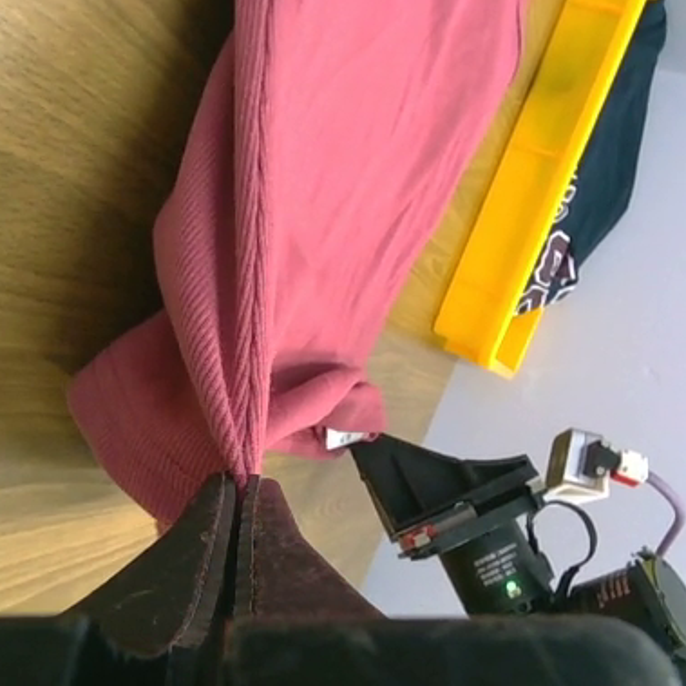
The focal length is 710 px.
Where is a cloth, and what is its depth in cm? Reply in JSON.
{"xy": [598, 198], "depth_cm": 72.0}
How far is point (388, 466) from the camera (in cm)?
47.7
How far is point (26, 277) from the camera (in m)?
0.194
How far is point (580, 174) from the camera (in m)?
0.670
